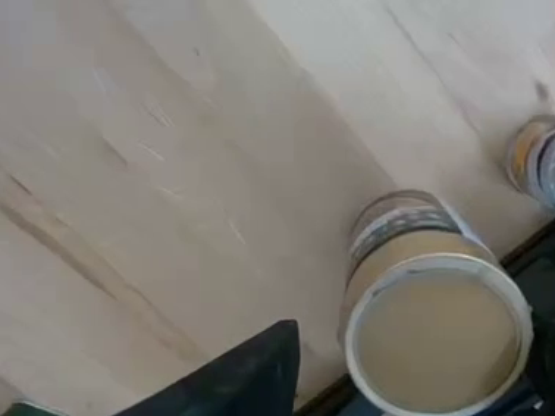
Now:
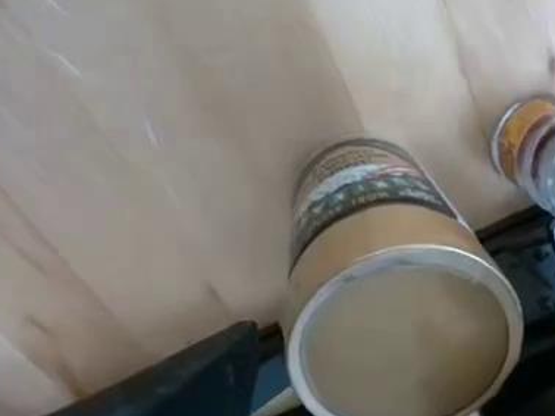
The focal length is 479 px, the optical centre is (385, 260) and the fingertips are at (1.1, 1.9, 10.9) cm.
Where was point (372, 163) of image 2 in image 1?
[395, 209]
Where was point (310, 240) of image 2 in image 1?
[352, 275]
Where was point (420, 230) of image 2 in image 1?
[425, 246]
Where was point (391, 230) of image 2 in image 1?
[402, 250]
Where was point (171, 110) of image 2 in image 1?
[245, 207]
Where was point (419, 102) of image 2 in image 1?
[432, 151]
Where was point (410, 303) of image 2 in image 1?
[428, 302]
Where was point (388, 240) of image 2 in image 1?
[399, 258]
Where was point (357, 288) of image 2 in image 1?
[385, 298]
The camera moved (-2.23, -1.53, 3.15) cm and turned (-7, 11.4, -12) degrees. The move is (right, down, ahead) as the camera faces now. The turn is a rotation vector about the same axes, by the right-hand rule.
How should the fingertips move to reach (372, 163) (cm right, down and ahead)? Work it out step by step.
In image 1: (395, 209)
Lens distortion: small
Corrected for the turn = (395, 209) rotated by (7, -11.4, 12) degrees = (316, 141)
Shift in x = 316 - 372 = -56 px
Pixels from centre = 316 - 385 = -69 px
Depth = (focal length * move right - pixels from centre * move ahead) / shift = (479 * (-2.23) - (-69) * 3.15) / (-56) = (-1068.17 - (-217.35)) / (-56) = -850.82 / (-56) = 15.2 cm
Right of the camera = (x - centre x) * depth / focal length = (372 - 385) * 15.2 / 479 = -0.4 cm
Down from the camera = (y - centre y) * depth / focal length = (163 - 260) * 15.2 / 479 = -3.1 cm
From the fingertips = (right, down, depth) - fingertips = (-0.4, -3.1, 15.2) - (1.1, 1.9, 10.9) = (-1.5, -5.0, 4.3) cm
Between the fingers? no
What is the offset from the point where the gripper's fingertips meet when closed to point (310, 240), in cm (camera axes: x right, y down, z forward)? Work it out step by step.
In image 1: (352, 275)
Lens distortion: small
Corrected for the turn = (352, 275) rotated by (7, -11.4, 12) degrees = (258, 198)
Shift in x = 258 - 310 = -52 px
Pixels from centre = 258 - 385 = -127 px
Depth = (focal length * move right - pixels from centre * move ahead) / shift = (479 * (-2.23) - (-127) * 3.15) / (-52) = (-1068.17 - (-400.05)) / (-52) = -668.12 / (-52) = 12.8 cm
Right of the camera = (x - centre x) * depth / focal length = (310 - 385) * 12.8 / 479 = -2.0 cm
Down from the camera = (y - centre y) * depth / focal length = (240 - 260) * 12.8 / 479 = -0.5 cm
From the fingertips = (right, down, depth) - fingertips = (-2.0, -0.5, 12.8) - (1.1, 1.9, 10.9) = (-3.1, -2.4, 1.9) cm
Between the fingers? no
